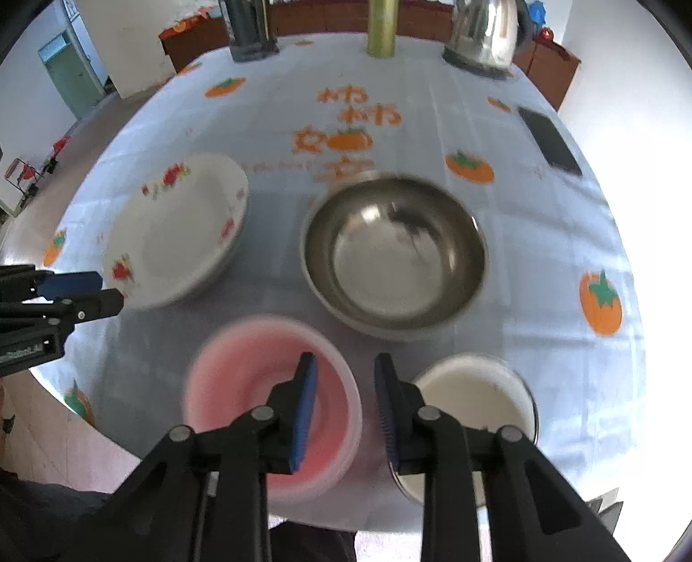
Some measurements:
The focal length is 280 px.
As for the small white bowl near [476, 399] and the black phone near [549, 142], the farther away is the black phone.
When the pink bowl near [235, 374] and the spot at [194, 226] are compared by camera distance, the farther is the spot at [194, 226].
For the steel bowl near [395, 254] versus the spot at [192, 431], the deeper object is the steel bowl near [395, 254].
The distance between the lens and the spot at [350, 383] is 15.1 centimeters.
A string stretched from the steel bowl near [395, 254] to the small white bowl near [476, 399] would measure 13.5 centimeters.
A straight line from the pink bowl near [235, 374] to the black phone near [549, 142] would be 52.2 centimeters long.
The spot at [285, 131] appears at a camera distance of 32.3 centimeters.
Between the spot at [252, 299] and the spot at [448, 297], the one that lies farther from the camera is the spot at [252, 299].
